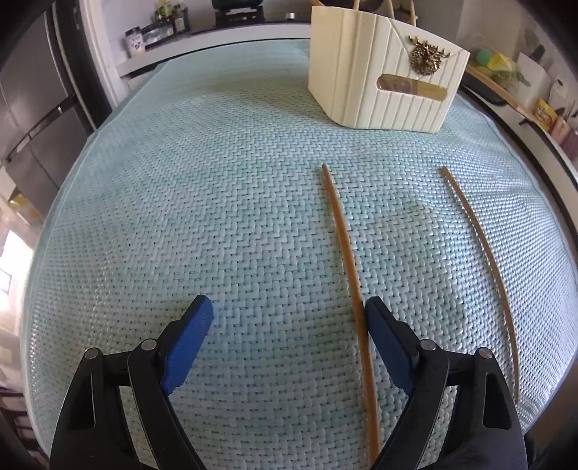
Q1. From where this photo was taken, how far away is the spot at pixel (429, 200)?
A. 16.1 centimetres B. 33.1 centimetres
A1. A. 16.1 centimetres

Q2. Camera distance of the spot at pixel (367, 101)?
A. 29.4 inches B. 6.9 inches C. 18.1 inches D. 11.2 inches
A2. B. 6.9 inches

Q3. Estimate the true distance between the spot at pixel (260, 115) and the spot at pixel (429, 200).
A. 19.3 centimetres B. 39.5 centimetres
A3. A. 19.3 centimetres

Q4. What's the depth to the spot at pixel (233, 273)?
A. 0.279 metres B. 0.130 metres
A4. B. 0.130 metres

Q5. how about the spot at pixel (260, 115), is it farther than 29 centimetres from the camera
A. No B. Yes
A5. A. No

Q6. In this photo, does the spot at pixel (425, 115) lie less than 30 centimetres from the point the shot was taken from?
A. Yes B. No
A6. A. Yes

